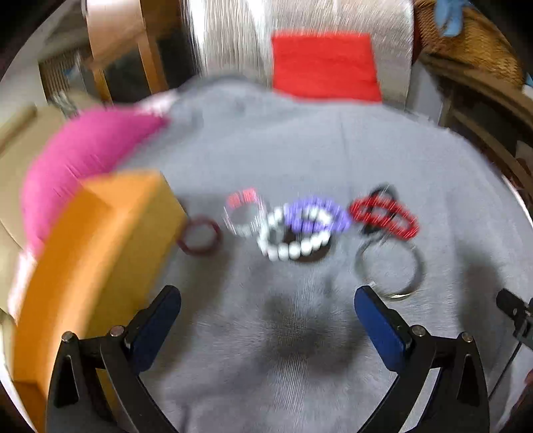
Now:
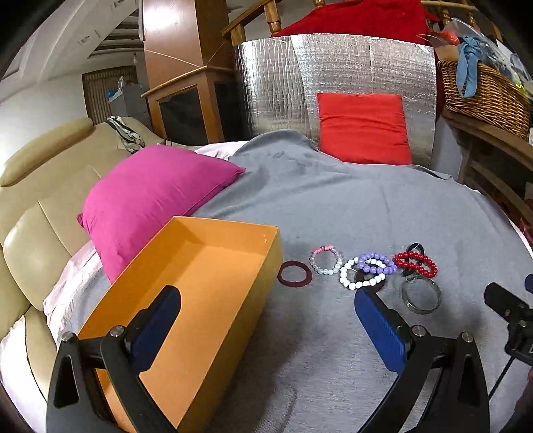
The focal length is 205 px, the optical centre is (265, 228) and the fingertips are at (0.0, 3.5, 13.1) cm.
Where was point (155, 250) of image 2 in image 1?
[66, 224]
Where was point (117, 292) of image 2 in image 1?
[41, 276]
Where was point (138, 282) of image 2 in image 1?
[54, 264]
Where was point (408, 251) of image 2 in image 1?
[373, 196]
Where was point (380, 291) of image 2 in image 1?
[322, 262]
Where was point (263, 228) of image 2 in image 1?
[142, 180]
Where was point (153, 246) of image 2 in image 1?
[64, 220]
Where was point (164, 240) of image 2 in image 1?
[74, 211]
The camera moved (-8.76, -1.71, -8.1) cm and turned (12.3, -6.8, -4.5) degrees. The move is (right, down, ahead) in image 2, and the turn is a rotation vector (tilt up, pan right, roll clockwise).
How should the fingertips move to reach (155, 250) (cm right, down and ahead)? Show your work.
Match in image 1: (66, 224)
Lens distortion: too large to triangulate
Depth by eye ≈ 30.2 cm
Right of the camera ≈ -18.2 cm
Down from the camera ≈ 3.8 cm
Offset = (right, down, depth) - fingertips = (-18.2, 3.8, 30.2) - (0.0, 3.5, 13.1) = (-18.2, 0.3, 17.1) cm
Between the fingers? no
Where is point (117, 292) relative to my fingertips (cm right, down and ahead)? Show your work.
Match in image 1: (41, 276)
Lens distortion: too large to triangulate
Depth by eye ≈ 23.3 cm
Right of the camera ≈ -21.9 cm
Down from the camera ≈ 9.5 cm
Offset = (right, down, depth) - fingertips = (-21.9, 9.5, 23.3) - (0.0, 3.5, 13.1) = (-21.9, 6.0, 10.2) cm
Between the fingers? no
